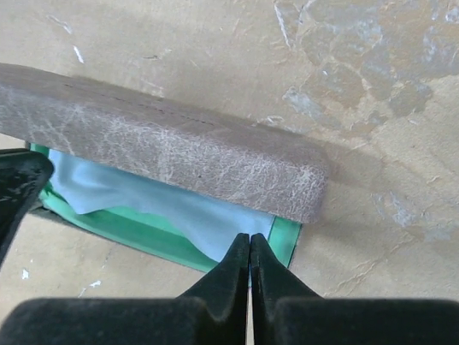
**Where does the light blue cloth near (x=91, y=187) sit, left or right, with respect to the gripper?**
left

**What's the along-axis gap between the gripper tips and the light blue cloth (centimeters)?**
4.8

